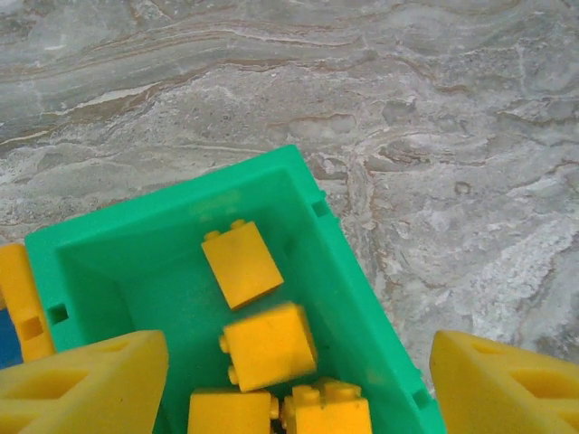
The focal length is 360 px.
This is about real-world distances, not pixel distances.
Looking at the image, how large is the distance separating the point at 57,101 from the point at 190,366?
0.198 metres

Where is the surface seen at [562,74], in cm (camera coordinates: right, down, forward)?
(24.9, -13.3, 32.6)

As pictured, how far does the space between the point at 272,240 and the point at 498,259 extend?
16.5cm

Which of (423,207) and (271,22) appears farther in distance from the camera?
(271,22)

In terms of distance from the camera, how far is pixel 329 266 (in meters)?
0.163

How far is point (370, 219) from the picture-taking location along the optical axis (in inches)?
9.82

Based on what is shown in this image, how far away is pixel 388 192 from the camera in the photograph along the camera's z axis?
0.847 feet

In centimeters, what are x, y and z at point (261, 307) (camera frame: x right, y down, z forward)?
(-1.9, 5.5, 21.6)

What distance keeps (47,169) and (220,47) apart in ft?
0.498

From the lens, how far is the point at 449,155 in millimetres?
277

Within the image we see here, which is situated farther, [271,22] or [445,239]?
[271,22]

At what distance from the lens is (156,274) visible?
209 mm

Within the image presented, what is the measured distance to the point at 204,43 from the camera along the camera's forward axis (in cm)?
27.4

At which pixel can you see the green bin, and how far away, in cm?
[362,299], 15.1 cm

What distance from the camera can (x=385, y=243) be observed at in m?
0.245

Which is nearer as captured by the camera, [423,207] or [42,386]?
[42,386]

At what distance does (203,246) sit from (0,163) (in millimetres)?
148

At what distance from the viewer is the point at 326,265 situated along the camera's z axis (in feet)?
0.545
